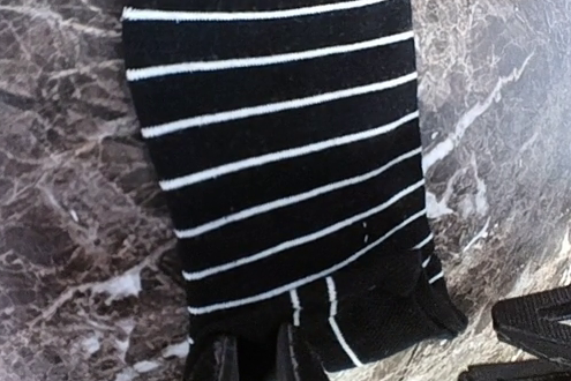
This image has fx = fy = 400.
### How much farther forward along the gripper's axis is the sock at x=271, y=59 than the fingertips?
1.0 in from the fingertips.

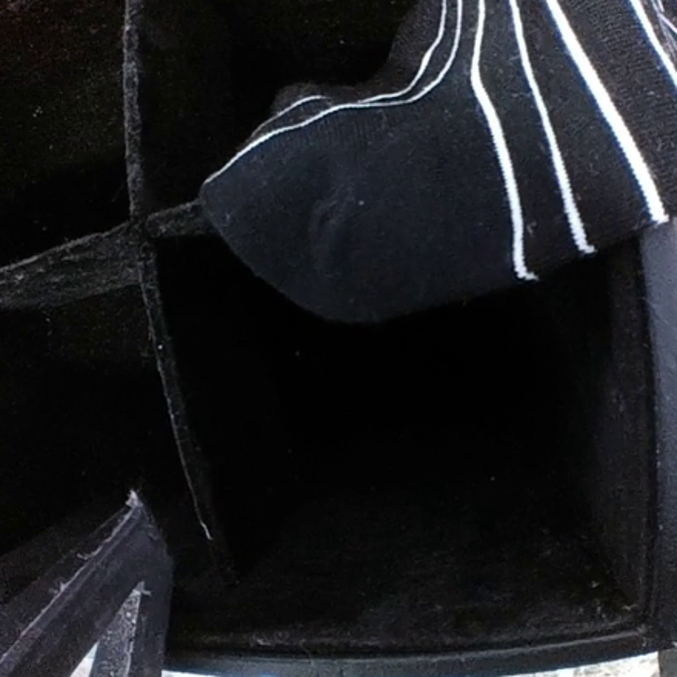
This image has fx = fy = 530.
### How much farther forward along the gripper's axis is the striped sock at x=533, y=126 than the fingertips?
0.9 in from the fingertips.

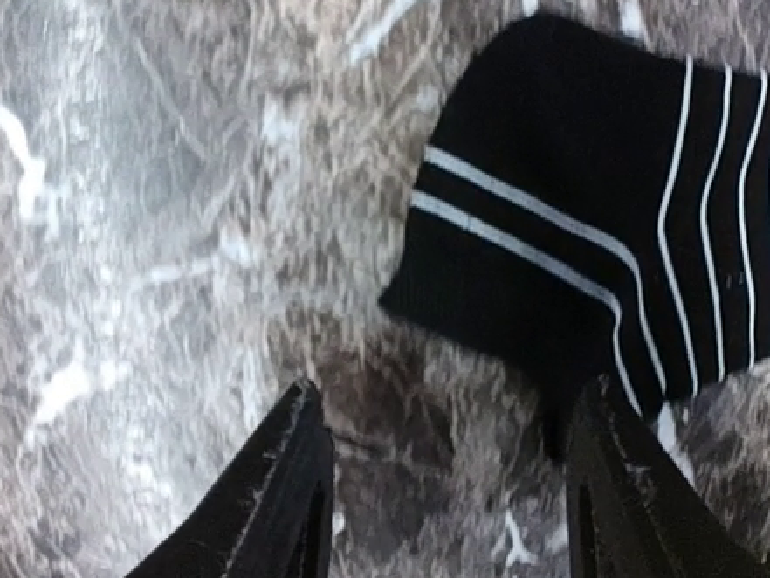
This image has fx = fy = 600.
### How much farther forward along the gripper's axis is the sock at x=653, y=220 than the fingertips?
2.2 in from the fingertips.

